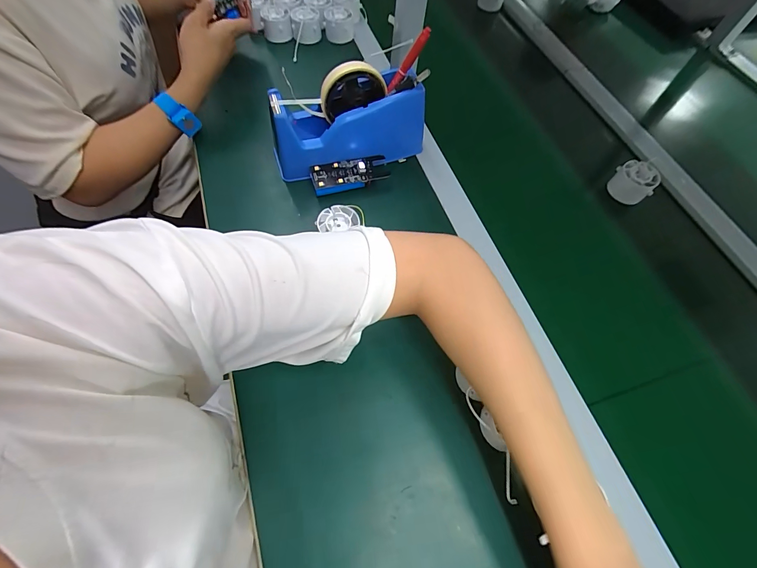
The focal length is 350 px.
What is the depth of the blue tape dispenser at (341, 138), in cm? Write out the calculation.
Opposite edges: (273, 133), (423, 129)
Physical size ≈ 19.0 cm
Size in pixels = √((423 - 273)² + (133 - 129)²) = 150 px
Depth = focal length × physical size / size in pixels = 350 × 19.0 / 150 = 44.3 cm
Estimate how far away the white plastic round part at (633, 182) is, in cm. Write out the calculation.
Opposite edges: (647, 162), (620, 203)
Physical size ≈ 6.9 cm
Size in pixels = √((647 - 620)² + (203 - 162)²) = 49 px
Depth = focal length × physical size / size in pixels = 350 × 6.9 / 49 = 49.3 cm
